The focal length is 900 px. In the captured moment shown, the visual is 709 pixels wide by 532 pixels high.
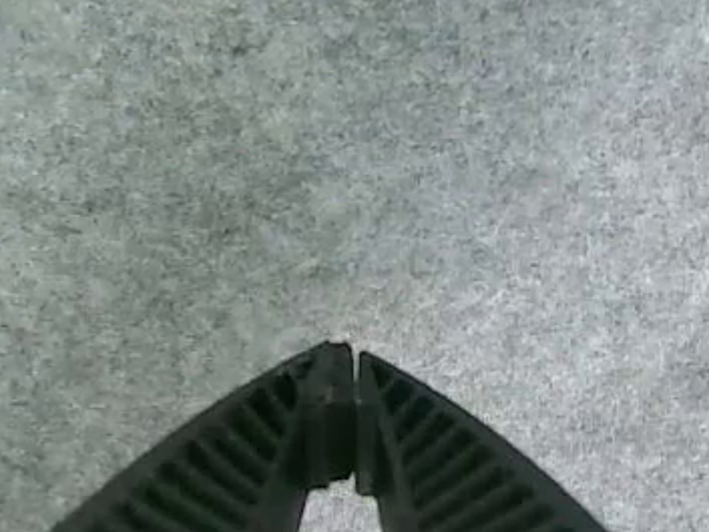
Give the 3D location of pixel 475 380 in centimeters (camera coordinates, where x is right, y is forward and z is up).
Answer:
(3.5, 25.9, -3.3)

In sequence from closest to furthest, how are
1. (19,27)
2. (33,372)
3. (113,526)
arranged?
(113,526), (19,27), (33,372)

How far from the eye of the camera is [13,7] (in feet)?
0.735

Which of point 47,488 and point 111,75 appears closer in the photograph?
point 111,75

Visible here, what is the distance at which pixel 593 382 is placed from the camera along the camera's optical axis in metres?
0.261

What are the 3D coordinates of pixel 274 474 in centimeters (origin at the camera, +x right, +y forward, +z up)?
(-0.9, 10.6, -2.4)

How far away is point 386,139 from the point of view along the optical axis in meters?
0.237

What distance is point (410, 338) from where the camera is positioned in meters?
0.255

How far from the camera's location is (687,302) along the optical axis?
0.255 metres

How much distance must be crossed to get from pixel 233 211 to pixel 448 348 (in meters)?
0.071

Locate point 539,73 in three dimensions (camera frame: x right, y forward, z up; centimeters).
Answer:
(4.8, 23.3, 5.1)

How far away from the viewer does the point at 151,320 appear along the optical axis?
0.819 feet

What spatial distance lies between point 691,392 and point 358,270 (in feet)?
0.347

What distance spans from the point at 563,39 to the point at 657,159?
4.3 centimetres

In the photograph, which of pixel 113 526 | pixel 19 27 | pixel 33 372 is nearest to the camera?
pixel 113 526

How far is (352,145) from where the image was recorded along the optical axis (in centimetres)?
23.7

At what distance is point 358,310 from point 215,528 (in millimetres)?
158

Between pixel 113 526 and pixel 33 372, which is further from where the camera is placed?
pixel 33 372

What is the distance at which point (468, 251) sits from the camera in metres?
0.247

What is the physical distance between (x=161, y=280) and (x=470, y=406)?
0.308 feet

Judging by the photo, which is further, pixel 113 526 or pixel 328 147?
pixel 328 147

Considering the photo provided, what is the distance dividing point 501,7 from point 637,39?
3.7 cm

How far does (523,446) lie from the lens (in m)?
0.267
